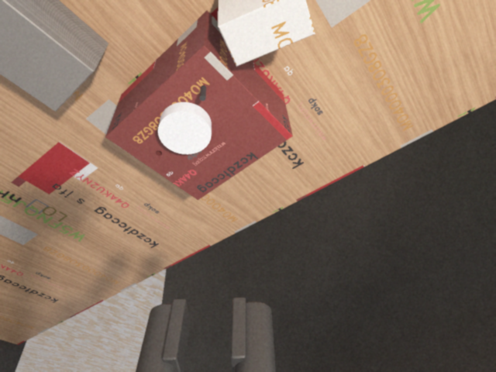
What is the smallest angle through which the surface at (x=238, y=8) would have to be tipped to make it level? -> approx. 90°
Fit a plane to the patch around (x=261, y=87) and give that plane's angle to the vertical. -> approx. 0°
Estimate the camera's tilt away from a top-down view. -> approx. 45°
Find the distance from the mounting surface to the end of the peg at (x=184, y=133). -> approx. 1 centimetre
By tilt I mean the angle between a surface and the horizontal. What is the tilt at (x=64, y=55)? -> approx. 1°
